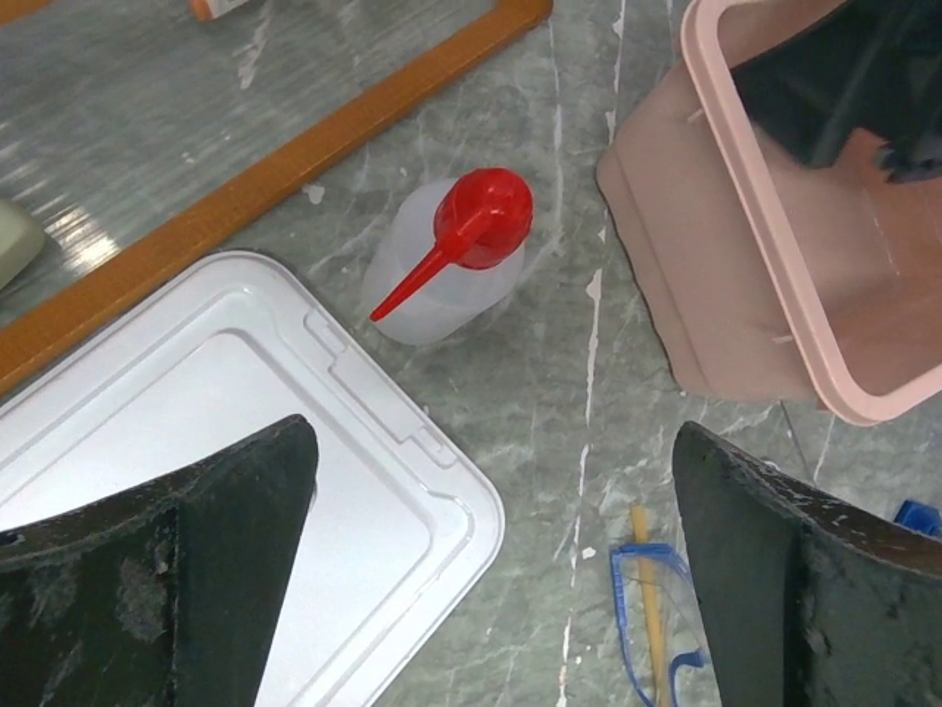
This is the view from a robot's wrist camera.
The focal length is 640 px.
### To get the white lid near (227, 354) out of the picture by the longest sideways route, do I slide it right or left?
Right.

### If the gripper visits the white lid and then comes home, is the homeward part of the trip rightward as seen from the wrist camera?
Yes.

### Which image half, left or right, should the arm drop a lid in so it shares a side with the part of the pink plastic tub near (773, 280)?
Right.

